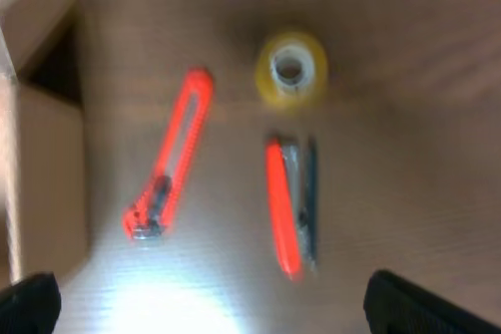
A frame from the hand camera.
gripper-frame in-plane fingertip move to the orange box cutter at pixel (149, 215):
Left by 5.2 cm, down by 7.2 cm.
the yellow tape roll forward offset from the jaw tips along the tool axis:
20.9 cm.
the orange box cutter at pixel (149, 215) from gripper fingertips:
18.6 cm.
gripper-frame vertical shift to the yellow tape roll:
Up by 3.9 cm.
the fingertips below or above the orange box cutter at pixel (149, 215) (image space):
Below.
